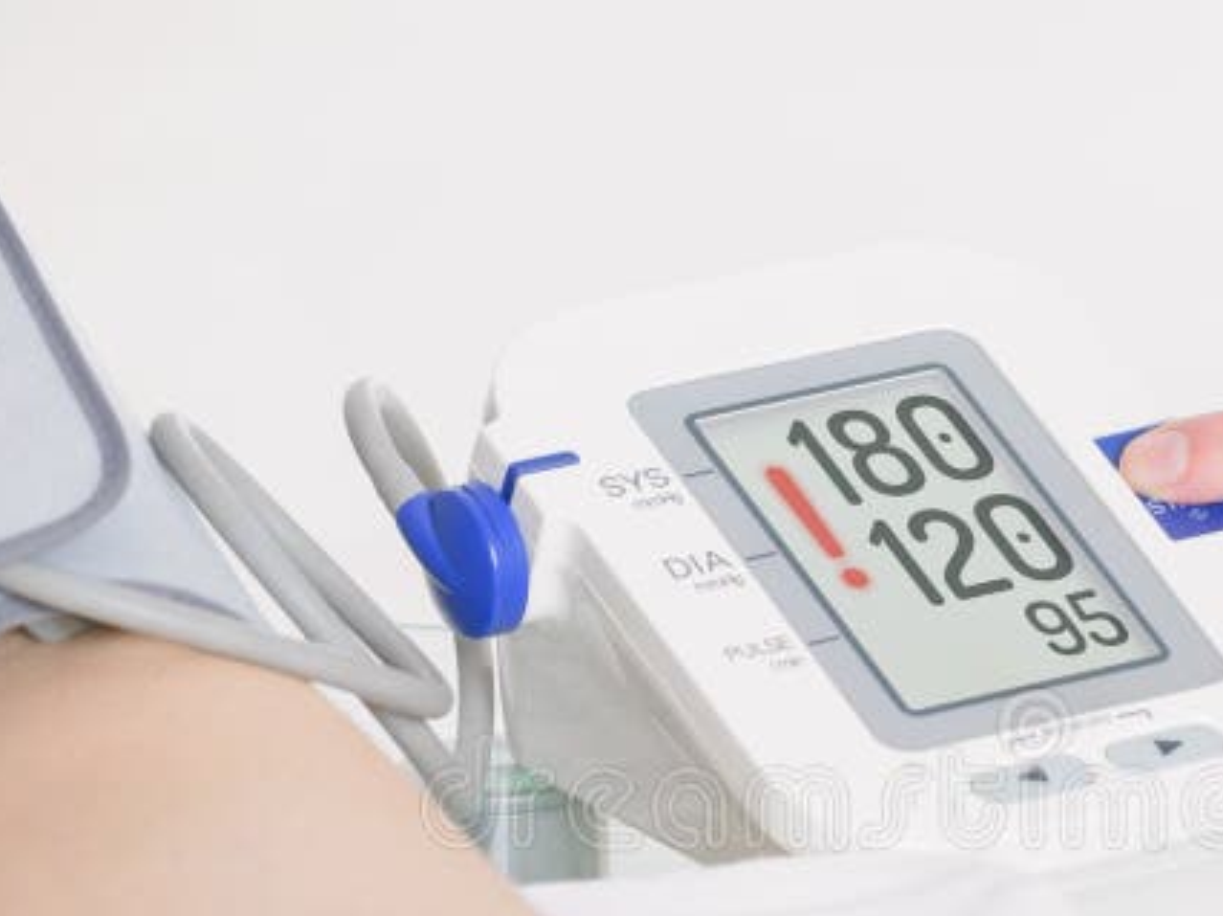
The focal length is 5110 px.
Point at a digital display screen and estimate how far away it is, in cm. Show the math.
Location: (925, 541)
Edges: (730, 409), (1121, 667)
Span in pixels = √((1121 - 730)² + (667 - 409)²) = 468 px
Physical span ≈ 8.1 cm
Depth = focal length · physical span / span in pixels = 5110 · 8.1 / 468 = 88.4 cm
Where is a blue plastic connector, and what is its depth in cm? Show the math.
Location: (475, 549)
Edges: (463, 633), (509, 463)
Span in pixels = √((509 - 463)² + (633 - 463)²) = 176 px
Physical span ≈ 3.0 cm
Depth = focal length · physical span / span in pixels = 5110 · 3.0 / 176 = 87.1 cm
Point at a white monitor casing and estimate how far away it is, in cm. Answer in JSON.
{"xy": [750, 679], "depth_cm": 84.8}
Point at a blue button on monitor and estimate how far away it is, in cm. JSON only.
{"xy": [1178, 509], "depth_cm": 89.9}
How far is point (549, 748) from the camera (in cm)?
88.3
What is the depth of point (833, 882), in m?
0.784
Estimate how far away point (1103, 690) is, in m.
0.867
